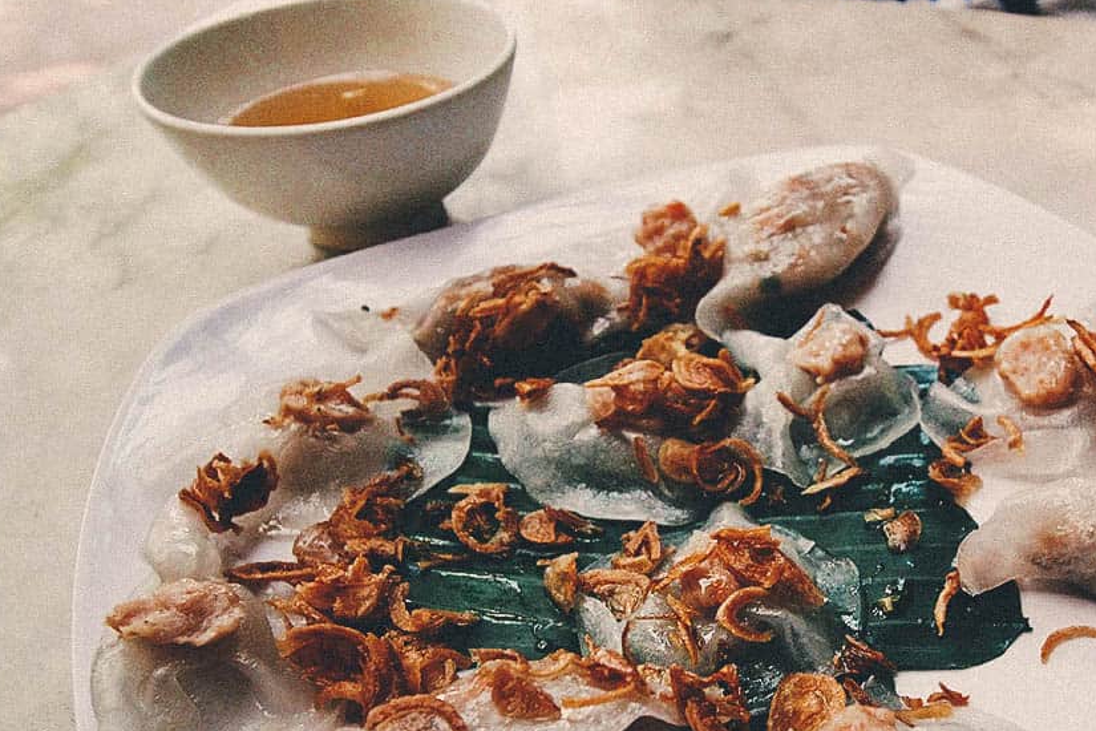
The camera's distance to the banana leaf comes out to 27 cm.
From where the picture was taken, the small ceramic bowl at (338, 153) is about 31 cm away.
End to end, the bowl foot spans about 3 cm.
The distance from the small ceramic bowl at (338, 153) to the banana leaf at (780, 505) is 13 cm.
